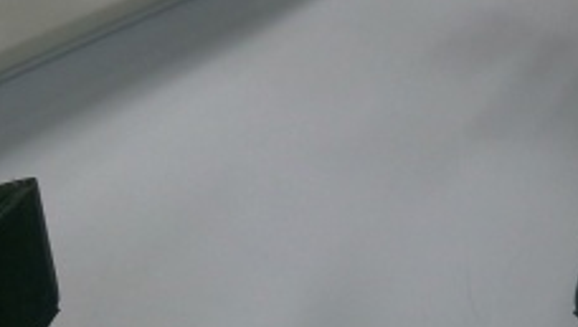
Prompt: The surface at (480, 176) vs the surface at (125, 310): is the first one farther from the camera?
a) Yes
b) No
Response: a

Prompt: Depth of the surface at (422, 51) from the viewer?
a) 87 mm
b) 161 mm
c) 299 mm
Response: c

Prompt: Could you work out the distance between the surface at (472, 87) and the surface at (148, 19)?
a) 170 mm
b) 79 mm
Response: a

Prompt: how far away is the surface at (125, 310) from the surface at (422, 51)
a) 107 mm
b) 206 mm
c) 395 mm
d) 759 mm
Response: b

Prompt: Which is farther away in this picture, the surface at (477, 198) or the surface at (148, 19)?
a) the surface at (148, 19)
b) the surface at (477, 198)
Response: a

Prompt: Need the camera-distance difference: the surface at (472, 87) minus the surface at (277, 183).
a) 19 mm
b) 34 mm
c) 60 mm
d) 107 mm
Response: c

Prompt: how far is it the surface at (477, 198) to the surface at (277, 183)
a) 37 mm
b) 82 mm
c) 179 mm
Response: b

